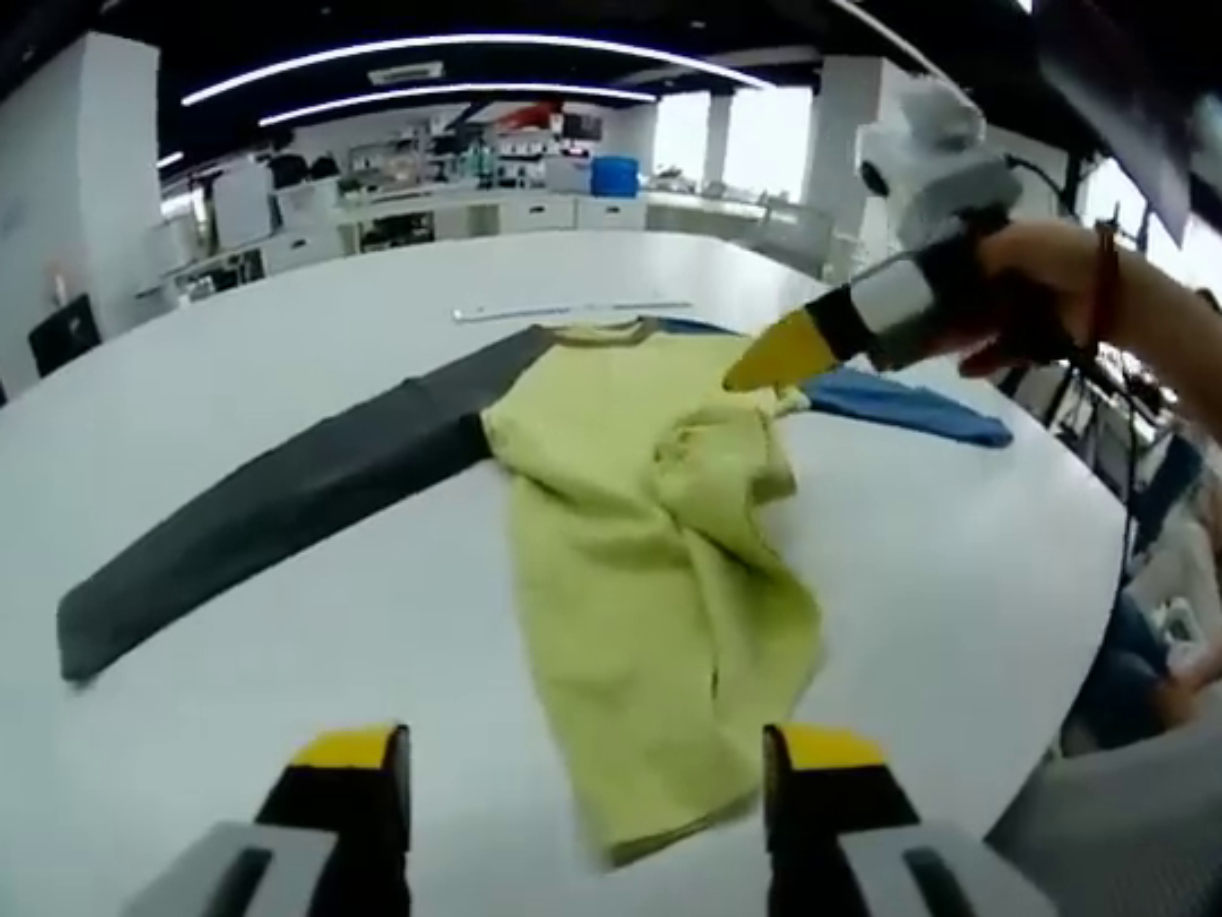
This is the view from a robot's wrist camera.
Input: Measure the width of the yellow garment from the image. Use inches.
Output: 4.9
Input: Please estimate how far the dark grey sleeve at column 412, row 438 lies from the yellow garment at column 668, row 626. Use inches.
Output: 7.6
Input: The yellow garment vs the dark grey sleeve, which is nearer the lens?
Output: yellow garment
